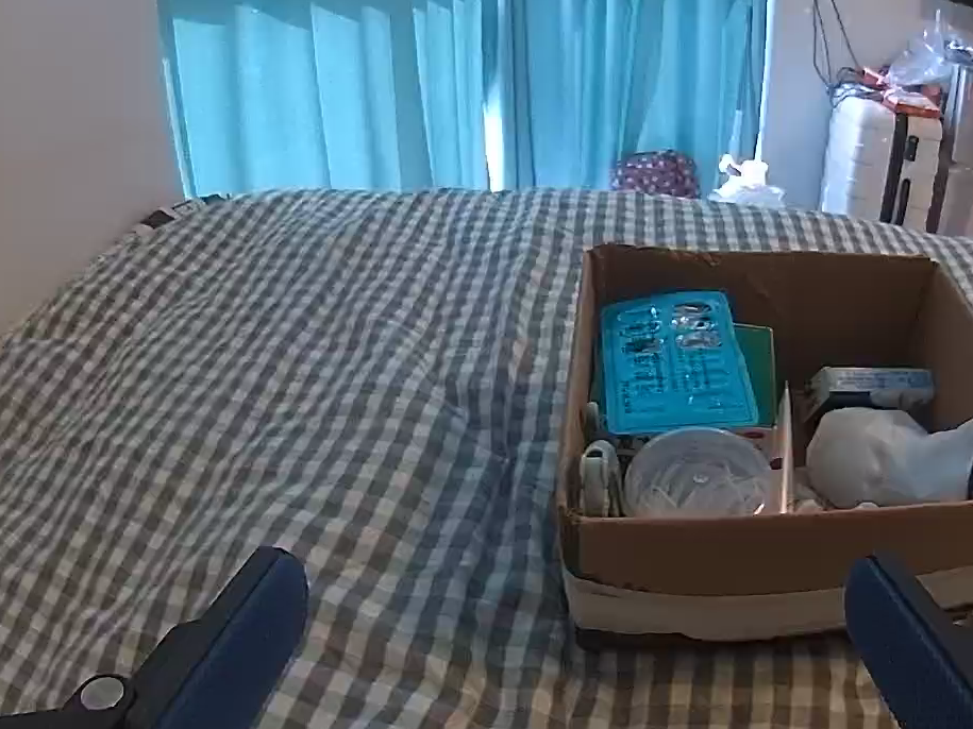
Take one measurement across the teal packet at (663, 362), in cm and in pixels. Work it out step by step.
Real size ≈ 6.9 cm
Opposite edges: (603, 367), (743, 357)
Size in pixels = √((743 − 603)² + (367 − 357)²) = 140 px
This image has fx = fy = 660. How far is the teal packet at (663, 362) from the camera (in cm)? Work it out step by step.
Distance from the camera = focal length × real size ÷ size in pixels = 660 × 6.9 ÷ 140 = 32.5 cm
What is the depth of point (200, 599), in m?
0.27
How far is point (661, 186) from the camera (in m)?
2.13
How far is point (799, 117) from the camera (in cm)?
199.0
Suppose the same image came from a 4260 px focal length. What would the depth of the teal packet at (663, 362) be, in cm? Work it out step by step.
Distance from the camera = focal length × real size ÷ size in pixels = 4260 × 6.9 ÷ 140 = 210.0 cm
